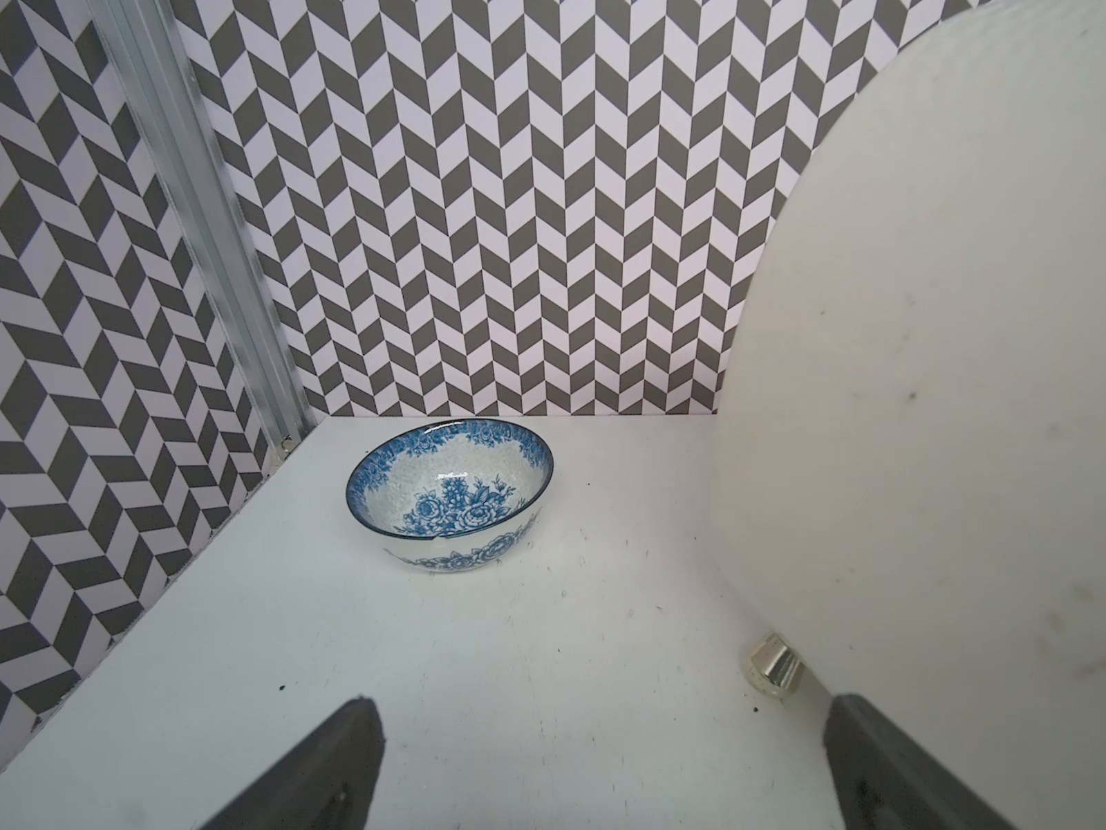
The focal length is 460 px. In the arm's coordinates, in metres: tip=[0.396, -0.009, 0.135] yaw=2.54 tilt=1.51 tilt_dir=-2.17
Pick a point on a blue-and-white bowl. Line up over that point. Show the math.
Blue-and-white bowl: at (446, 488)
Where the gripper would land: below the image
Error right in the image ≈ -0.095 m
Error up in the image ≈ 0.218 m
Image right, in the arm's axes = (cos(yaw), sin(yaw)) = (cos(2.54), sin(2.54)) = (-0.824, 0.566)
Image up, in the arm's axes = (-sin(yaw), cos(yaw)) = (-0.566, -0.824)
Move = error right × image right + error up × image up = -0.095 × (-0.824, 0.566) + 0.218 × (-0.566, -0.824) = (-0.045, -0.233) m
New position = tip + move = (0.396, -0.009) + (-0.045, -0.233) = (0.351, -0.242) m
Length of the move = √((-0.045)² + (-0.233)²) = 0.237 m
Already lined up (within 0.02 m)? 0.237 ≥ 0.02, so no
